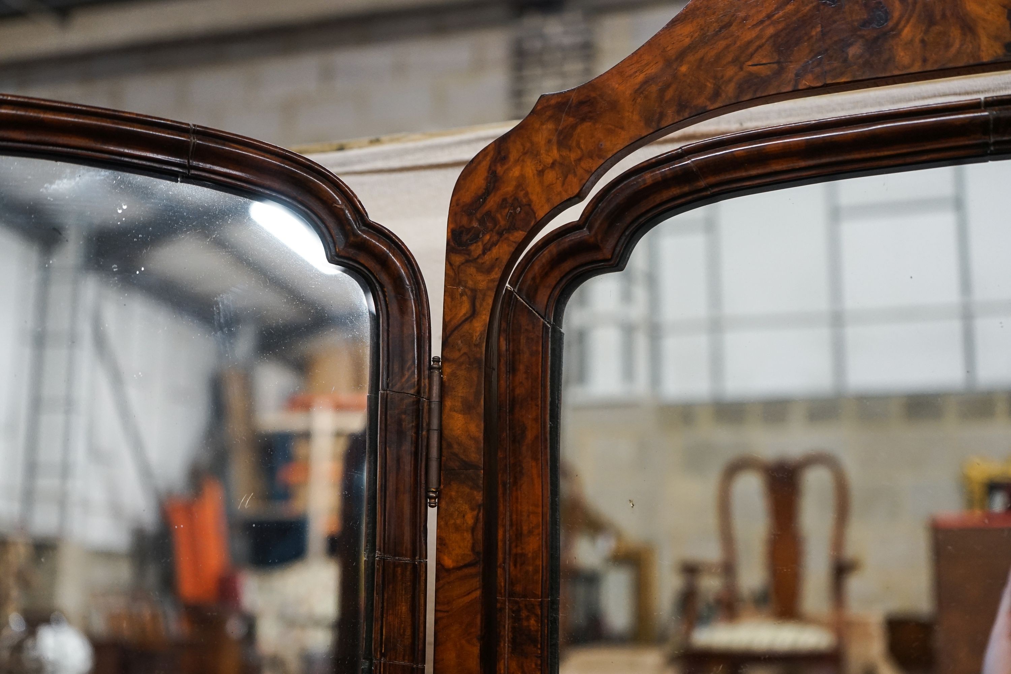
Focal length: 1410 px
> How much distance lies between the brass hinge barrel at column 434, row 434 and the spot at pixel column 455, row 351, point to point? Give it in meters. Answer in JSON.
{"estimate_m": 0.037}
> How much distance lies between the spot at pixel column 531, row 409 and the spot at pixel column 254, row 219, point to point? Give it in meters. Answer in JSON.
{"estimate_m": 0.149}
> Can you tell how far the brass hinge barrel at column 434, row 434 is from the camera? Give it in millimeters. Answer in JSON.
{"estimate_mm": 606}
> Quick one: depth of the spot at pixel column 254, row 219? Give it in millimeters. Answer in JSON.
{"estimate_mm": 626}
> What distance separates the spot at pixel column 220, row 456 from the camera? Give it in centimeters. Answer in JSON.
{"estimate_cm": 61.4}
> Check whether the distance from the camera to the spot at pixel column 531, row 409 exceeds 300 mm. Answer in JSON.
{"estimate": true}
